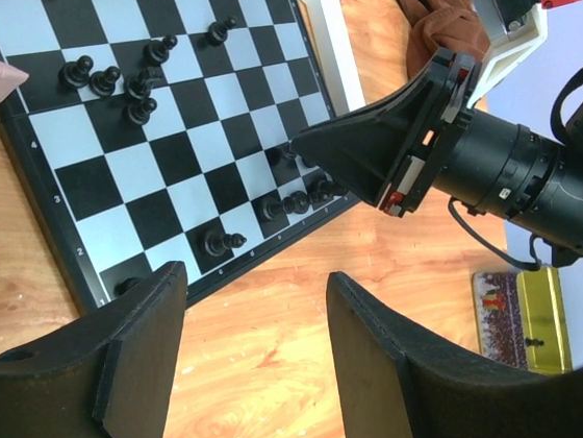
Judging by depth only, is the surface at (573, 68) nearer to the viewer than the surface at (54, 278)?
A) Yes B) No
B)

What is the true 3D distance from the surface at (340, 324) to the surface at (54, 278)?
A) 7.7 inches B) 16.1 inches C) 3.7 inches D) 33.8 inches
A)

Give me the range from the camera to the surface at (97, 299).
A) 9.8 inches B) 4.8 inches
A)

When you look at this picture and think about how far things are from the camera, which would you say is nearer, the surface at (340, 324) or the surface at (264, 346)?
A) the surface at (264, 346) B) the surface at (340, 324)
B)

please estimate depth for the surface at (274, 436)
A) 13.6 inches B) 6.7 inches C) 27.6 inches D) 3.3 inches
A)

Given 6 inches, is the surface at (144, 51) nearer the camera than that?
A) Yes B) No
B)

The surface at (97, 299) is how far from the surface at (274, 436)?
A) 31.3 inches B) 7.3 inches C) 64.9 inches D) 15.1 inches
B)

